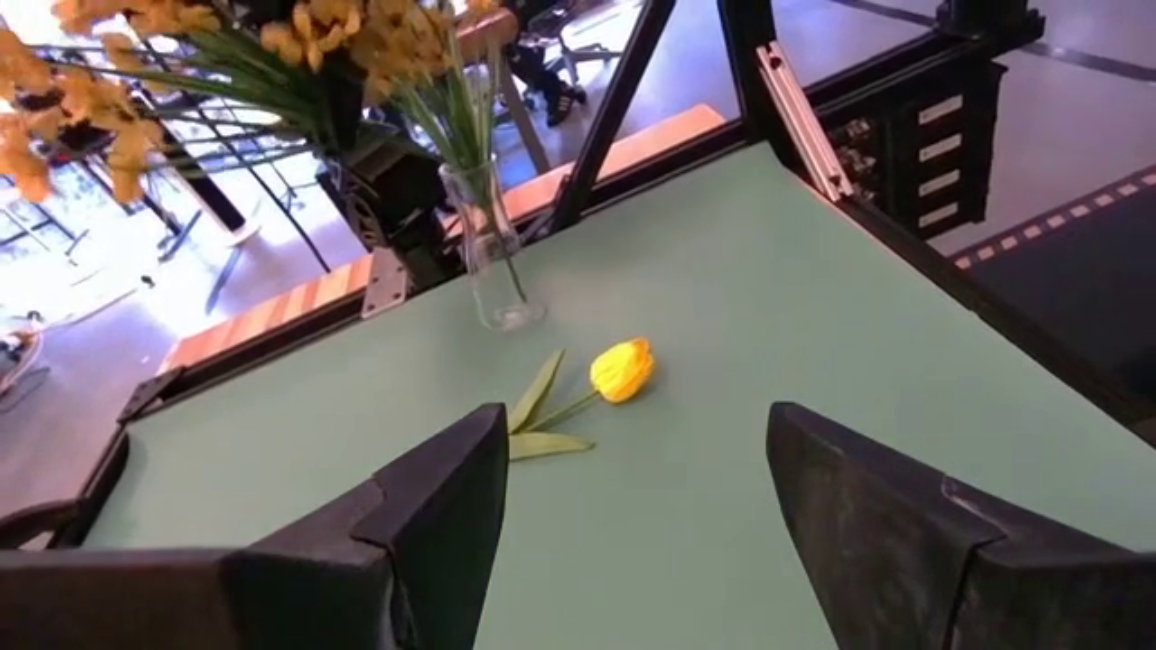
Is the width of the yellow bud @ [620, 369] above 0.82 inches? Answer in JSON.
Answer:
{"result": true}
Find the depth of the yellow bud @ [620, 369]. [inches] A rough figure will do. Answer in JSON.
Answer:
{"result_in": 16}
